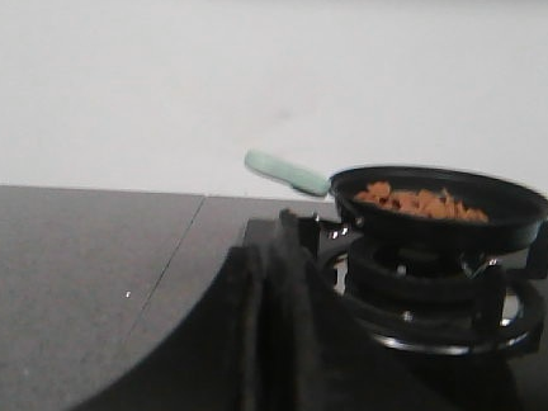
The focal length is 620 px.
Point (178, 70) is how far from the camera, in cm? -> It's roughly 72.5 cm from the lens.
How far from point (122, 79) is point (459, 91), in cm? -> 39.8 cm or so.
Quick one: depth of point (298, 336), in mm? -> About 91 mm.
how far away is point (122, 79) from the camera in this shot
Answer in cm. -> About 73.0 cm from the camera.
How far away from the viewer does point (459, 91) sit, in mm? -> Close to 721 mm.
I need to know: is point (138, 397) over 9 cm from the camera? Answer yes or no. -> no
